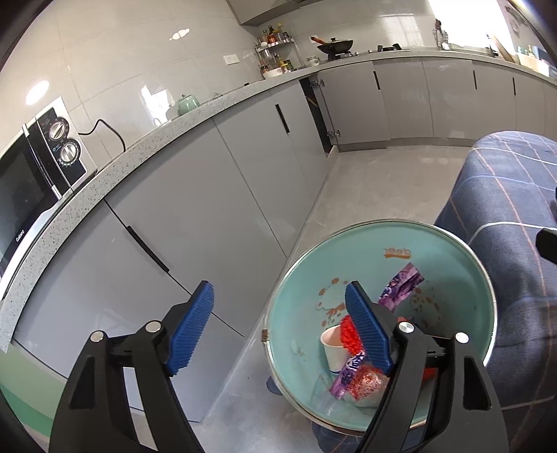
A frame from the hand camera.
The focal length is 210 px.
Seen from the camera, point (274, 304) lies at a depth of 0.208 m.
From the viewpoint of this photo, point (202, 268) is 0.564 m away.
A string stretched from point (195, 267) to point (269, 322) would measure 0.412 m.
